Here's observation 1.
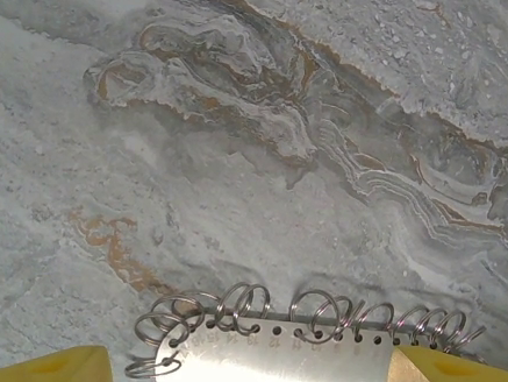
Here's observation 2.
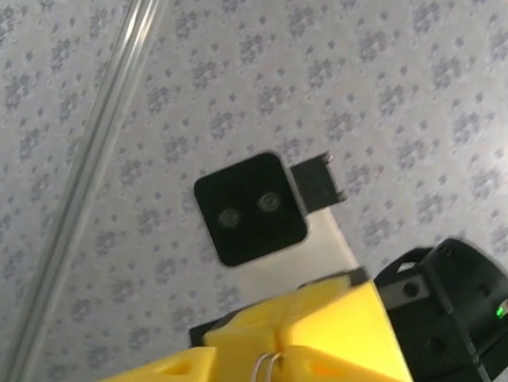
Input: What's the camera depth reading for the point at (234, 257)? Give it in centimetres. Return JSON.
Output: {"result_cm": 19}
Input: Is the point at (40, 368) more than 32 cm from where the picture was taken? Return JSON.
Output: {"result": true}
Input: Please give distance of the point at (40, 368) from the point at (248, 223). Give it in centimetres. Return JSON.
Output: {"result_cm": 78}
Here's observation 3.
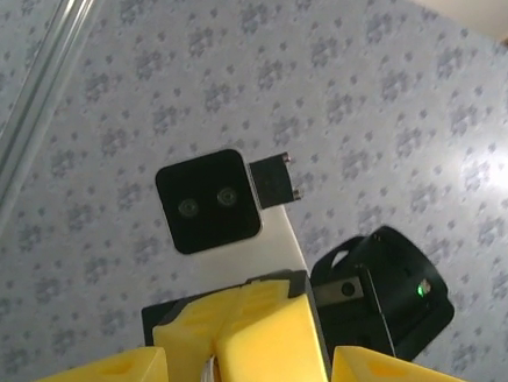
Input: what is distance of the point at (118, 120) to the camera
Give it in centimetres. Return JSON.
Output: {"result_cm": 70}
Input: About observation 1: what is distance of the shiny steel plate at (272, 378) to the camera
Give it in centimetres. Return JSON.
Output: {"result_cm": 20}
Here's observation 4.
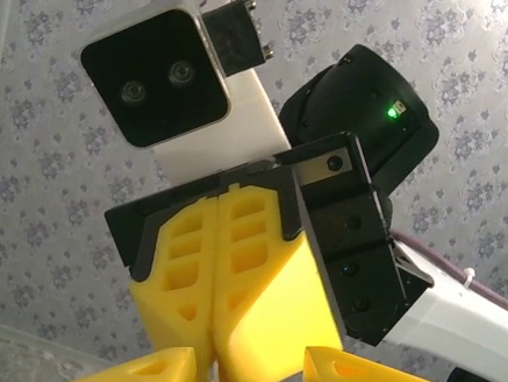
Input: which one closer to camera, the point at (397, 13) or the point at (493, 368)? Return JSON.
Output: {"result": "point at (493, 368)"}
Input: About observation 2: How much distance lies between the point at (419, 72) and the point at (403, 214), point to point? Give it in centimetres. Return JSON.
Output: {"result_cm": 21}
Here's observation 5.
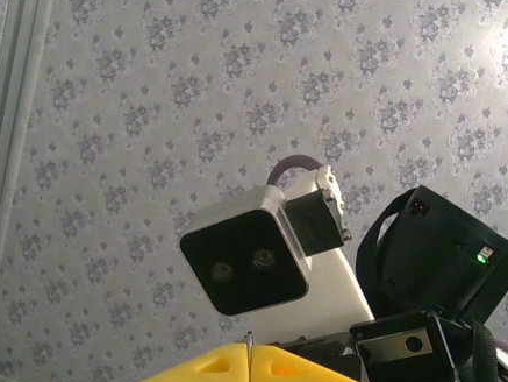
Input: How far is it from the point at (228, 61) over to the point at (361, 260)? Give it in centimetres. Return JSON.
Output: {"result_cm": 46}
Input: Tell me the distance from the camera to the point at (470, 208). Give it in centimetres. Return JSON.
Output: {"result_cm": 67}
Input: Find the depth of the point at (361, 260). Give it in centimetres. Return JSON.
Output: {"result_cm": 25}
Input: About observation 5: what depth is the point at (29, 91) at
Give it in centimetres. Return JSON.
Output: {"result_cm": 67}
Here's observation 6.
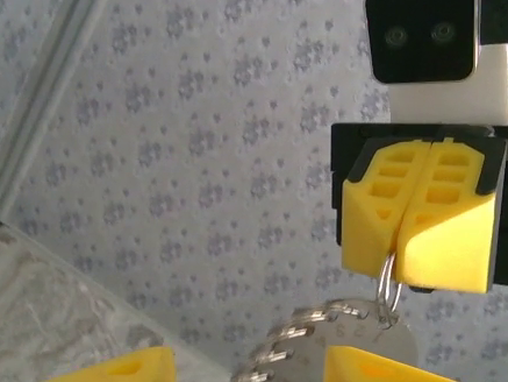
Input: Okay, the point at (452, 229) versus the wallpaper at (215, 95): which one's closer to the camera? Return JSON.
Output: {"result": "point at (452, 229)"}
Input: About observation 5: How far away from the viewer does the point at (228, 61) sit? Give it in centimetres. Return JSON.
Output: {"result_cm": 65}
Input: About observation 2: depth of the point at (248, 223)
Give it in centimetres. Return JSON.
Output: {"result_cm": 19}
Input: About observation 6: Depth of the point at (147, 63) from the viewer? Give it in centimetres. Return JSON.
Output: {"result_cm": 67}
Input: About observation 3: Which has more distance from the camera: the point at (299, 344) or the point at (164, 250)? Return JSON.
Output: {"result": "point at (164, 250)"}
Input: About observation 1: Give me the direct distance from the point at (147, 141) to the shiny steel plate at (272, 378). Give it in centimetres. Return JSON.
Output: {"result_cm": 12}
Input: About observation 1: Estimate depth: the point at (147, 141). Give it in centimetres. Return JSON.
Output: {"result_cm": 19}
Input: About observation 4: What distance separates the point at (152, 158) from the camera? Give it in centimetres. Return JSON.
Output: {"result_cm": 70}
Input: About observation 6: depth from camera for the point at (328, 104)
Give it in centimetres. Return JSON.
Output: {"result_cm": 65}
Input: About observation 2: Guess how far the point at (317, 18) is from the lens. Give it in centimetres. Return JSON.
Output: {"result_cm": 71}
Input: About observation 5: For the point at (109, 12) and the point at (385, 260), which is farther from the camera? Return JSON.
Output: {"result": "point at (109, 12)"}
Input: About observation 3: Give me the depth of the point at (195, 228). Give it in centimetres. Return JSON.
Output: {"result_cm": 20}
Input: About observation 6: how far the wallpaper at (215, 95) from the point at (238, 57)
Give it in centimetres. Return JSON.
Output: {"result_cm": 6}
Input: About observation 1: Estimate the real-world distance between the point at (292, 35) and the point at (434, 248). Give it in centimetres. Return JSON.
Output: {"result_cm": 12}
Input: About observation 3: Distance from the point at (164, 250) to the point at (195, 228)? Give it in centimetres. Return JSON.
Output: {"result_cm": 52}
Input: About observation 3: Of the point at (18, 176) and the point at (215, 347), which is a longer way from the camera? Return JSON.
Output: {"result": "point at (18, 176)"}
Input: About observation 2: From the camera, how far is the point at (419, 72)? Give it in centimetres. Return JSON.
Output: {"result_cm": 69}
